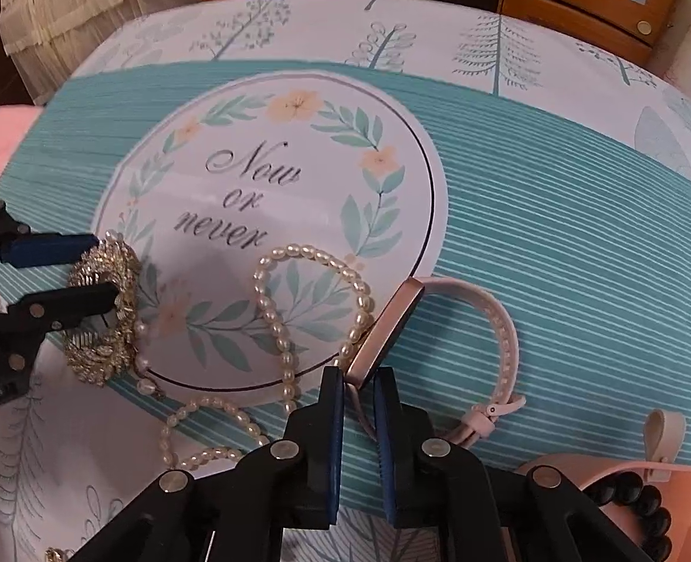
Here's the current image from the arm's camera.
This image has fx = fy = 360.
Input: Estimate depth: point (202,403). Report lengths in inches. Answer in JSON.
Output: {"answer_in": 5.3}
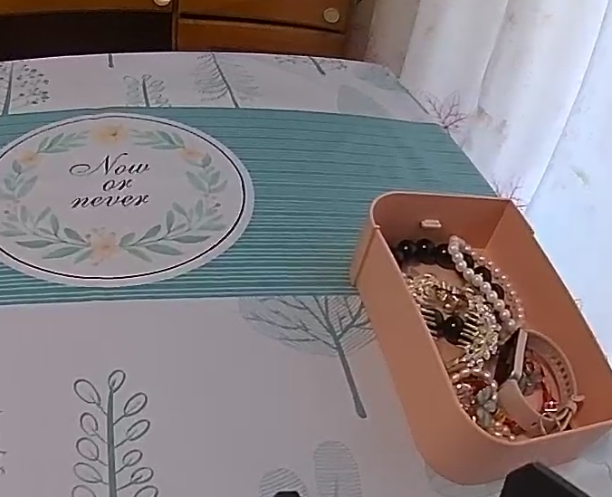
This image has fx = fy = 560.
Input: Estimate depth: point (502,177). Report lengths in inches. Answer in JSON.
Output: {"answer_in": 27.8}
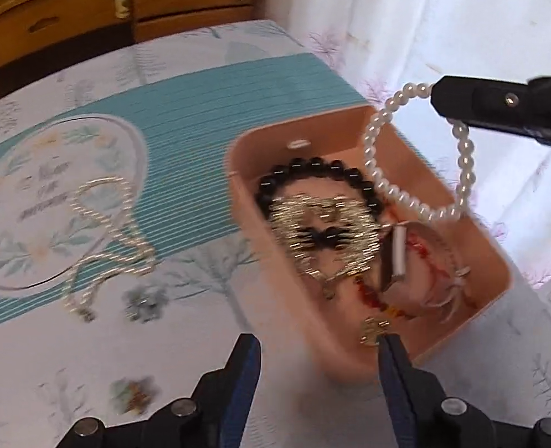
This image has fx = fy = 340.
Input: Estimate depth: point (421,282). Report lengths in inches. Answer in JSON.
Output: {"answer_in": 8.6}
